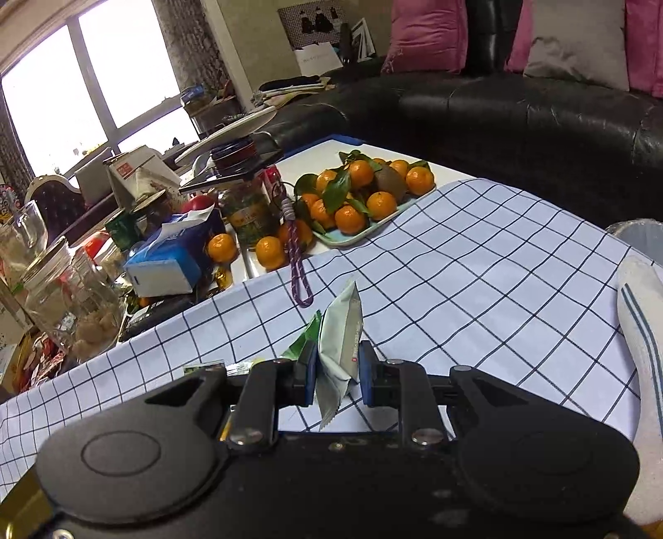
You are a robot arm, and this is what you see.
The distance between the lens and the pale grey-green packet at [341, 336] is 0.131 m.
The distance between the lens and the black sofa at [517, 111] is 0.554 m.
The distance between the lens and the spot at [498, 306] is 0.244 m.
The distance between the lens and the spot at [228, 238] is 0.408 m.
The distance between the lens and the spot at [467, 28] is 1.031 m.
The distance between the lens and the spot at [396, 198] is 0.413 m.
